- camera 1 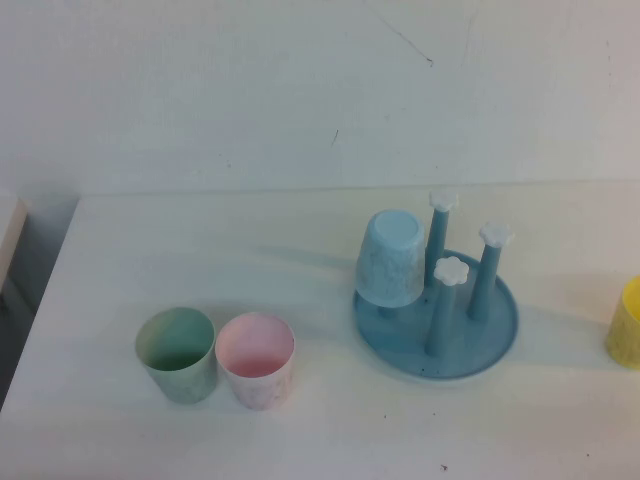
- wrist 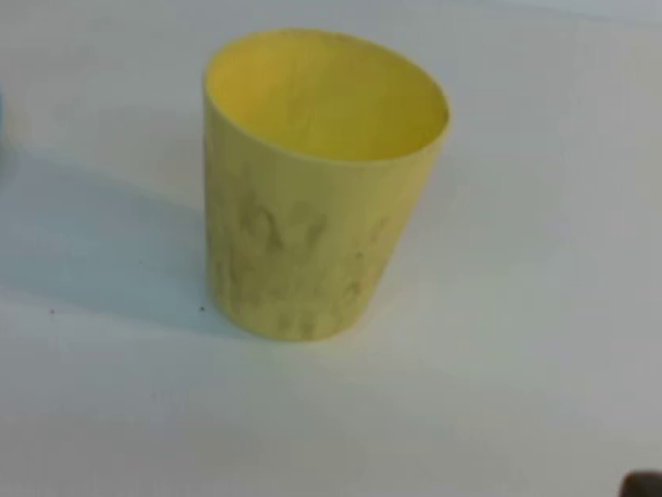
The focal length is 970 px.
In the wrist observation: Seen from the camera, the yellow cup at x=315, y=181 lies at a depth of 27.3cm.
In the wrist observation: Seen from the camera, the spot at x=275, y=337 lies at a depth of 33.3cm.
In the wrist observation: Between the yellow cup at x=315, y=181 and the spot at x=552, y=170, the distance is 21.6cm.
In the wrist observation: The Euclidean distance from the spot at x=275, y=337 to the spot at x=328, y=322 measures 1.9cm.
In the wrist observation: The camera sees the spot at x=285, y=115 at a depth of 34.1cm.
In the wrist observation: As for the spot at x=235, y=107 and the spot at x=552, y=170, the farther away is the spot at x=552, y=170.
